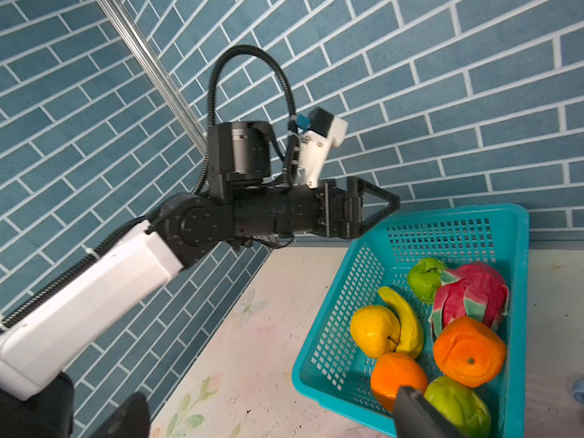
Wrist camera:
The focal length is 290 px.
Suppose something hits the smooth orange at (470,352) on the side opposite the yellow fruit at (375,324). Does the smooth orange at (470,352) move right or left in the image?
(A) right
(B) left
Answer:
B
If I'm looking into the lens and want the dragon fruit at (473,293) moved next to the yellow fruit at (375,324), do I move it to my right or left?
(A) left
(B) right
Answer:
B
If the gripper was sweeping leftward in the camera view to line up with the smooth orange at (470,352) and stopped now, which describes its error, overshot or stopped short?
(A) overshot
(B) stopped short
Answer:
A
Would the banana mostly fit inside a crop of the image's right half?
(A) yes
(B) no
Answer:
A
